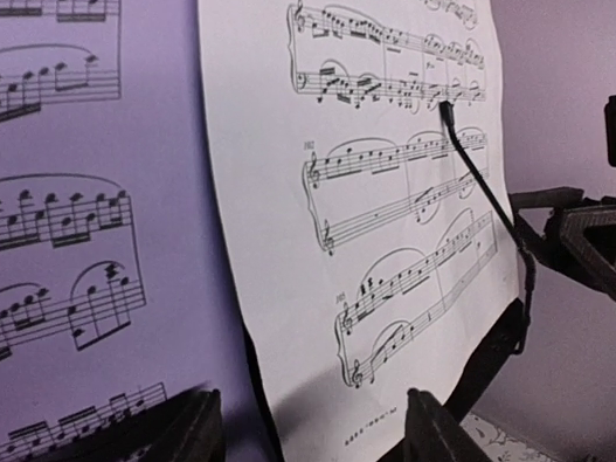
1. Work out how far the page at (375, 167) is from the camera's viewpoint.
13.6 centimeters, roughly.
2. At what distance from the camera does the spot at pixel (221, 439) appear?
Maybe 9.6 centimeters.
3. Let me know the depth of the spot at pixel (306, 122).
Estimated at 11.1 centimeters.
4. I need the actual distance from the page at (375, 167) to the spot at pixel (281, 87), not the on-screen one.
Roughly 4.8 centimeters in a straight line.
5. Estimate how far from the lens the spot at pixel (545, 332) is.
Roughly 58.7 centimeters from the viewpoint.
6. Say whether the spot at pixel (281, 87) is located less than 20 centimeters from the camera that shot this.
yes
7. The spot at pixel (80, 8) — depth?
The spot at pixel (80, 8) sits about 6.5 centimeters away.
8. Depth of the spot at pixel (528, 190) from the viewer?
57.6 centimeters from the camera.
